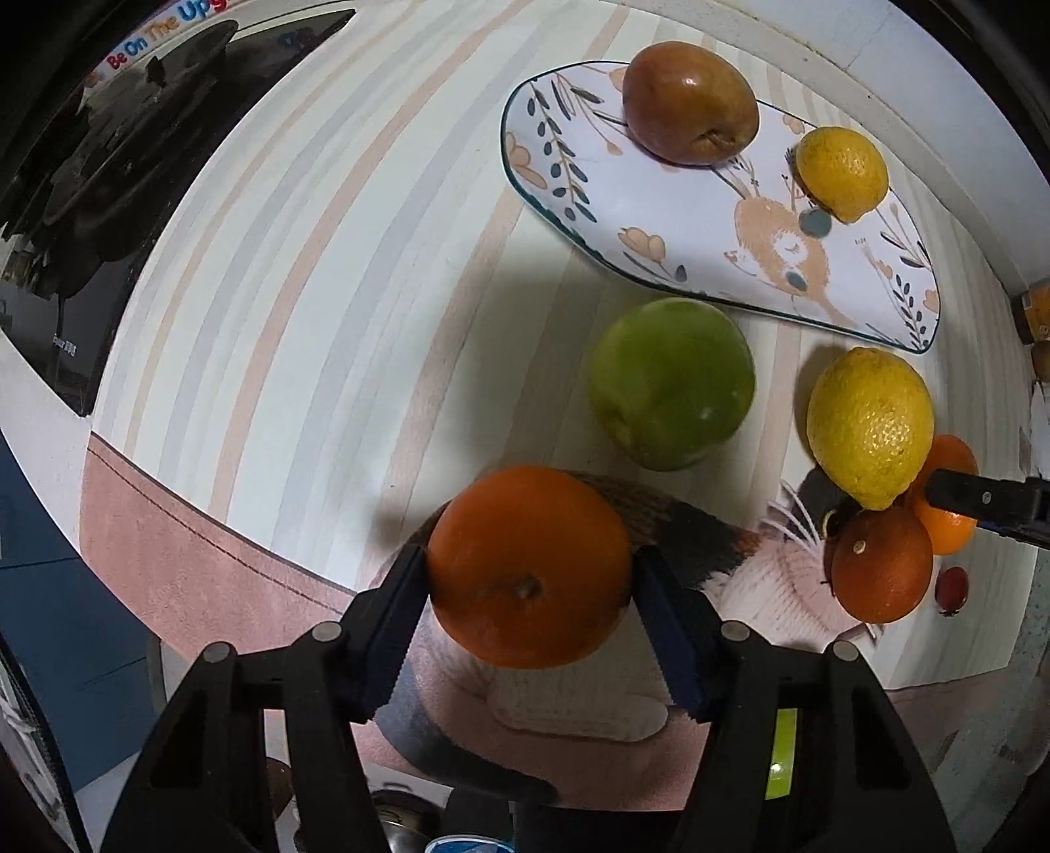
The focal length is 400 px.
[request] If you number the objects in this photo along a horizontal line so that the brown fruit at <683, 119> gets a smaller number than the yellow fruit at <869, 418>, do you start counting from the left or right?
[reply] left
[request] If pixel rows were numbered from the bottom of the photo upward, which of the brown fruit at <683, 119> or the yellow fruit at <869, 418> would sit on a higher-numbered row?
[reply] the brown fruit
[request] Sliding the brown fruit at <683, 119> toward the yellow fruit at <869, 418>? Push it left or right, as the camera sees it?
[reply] right
